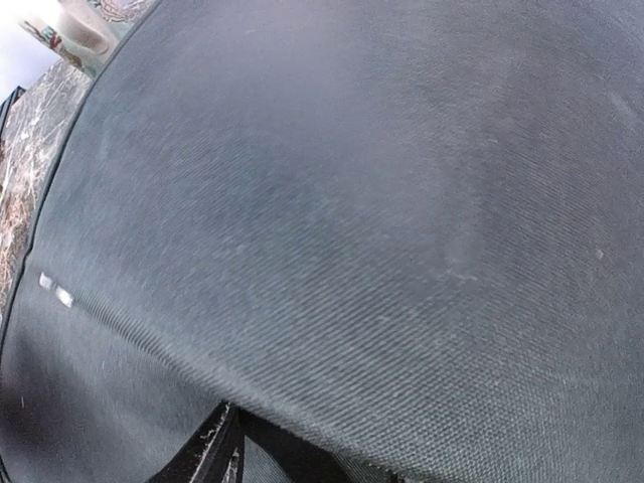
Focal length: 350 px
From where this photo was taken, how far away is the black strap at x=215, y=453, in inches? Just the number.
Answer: 3
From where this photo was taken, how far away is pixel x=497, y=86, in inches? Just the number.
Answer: 4
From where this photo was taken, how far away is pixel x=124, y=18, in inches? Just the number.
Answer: 10
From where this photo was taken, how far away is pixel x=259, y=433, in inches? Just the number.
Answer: 4
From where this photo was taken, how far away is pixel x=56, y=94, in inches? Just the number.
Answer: 13
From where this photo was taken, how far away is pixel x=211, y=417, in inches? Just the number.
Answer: 3
